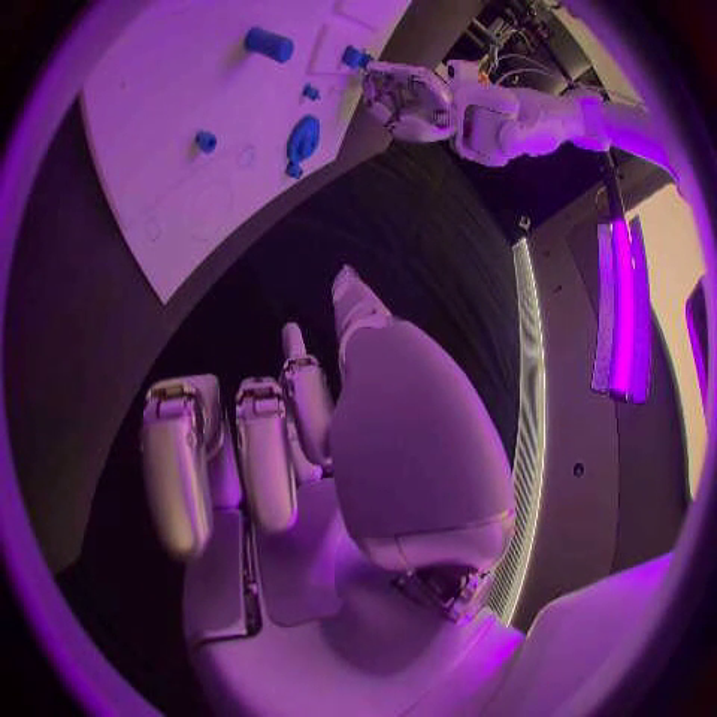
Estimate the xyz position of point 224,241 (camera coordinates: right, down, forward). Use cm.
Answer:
(-19.2, -14.1, 24.7)

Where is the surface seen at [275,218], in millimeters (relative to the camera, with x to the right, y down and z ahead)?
(-153, -222, 346)

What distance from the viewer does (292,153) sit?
21.5 cm

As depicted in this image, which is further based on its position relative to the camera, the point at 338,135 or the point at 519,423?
the point at 519,423

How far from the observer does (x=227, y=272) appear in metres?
0.29

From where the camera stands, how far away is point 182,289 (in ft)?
0.68

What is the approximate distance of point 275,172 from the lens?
0.751 feet

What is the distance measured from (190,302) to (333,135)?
0.33m

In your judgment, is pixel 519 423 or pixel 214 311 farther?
pixel 519 423

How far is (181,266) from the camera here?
17.4cm

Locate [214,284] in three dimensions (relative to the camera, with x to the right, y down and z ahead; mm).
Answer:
(-229, -98, 278)

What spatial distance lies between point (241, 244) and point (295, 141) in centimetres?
16.3

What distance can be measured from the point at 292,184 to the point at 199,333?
0.25 metres

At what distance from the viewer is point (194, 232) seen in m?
0.17

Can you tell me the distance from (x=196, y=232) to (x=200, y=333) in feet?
0.47

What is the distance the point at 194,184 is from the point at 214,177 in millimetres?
24

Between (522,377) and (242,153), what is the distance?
185.7cm

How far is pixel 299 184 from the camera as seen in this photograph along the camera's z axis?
13.11 inches

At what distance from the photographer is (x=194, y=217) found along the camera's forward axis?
15.2 cm

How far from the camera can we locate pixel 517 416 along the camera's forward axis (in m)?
1.16
